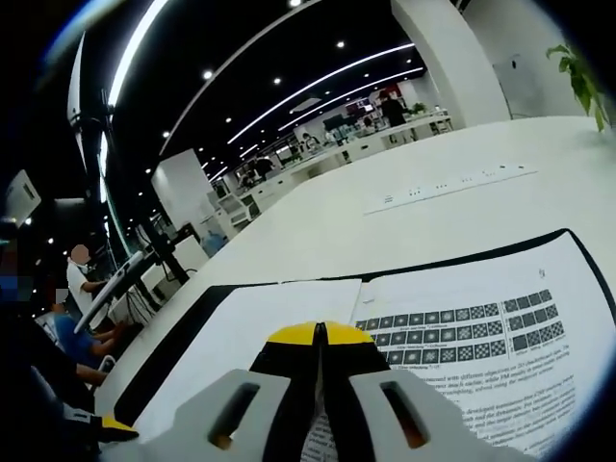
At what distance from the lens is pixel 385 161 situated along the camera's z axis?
57.1 centimetres

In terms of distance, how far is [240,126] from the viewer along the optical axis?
474.7 centimetres

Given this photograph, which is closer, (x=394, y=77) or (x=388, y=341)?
(x=388, y=341)

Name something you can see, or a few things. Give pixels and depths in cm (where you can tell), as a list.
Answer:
- printed page (481, 328)
- blank page (251, 319): 18.2 cm
- power strip (452, 184): 23.8 cm

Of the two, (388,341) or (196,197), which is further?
(196,197)

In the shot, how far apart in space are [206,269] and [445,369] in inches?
19.80

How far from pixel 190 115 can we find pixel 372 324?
455.0cm

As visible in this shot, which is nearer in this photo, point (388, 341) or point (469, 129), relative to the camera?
point (388, 341)

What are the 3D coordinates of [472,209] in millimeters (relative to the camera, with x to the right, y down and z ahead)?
(167, -28, 169)

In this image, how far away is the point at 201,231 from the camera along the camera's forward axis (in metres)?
4.086

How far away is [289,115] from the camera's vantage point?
522.9 centimetres

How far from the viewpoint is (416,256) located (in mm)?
159

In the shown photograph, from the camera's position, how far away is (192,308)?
279mm

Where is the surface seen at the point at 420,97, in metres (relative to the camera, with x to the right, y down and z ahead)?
(3.293, -4.364, 4.692)

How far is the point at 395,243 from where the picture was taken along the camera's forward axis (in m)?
0.191

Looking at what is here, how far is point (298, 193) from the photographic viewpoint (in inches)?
28.82

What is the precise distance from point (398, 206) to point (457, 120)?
2.629 meters

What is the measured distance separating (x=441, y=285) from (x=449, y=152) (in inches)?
16.65
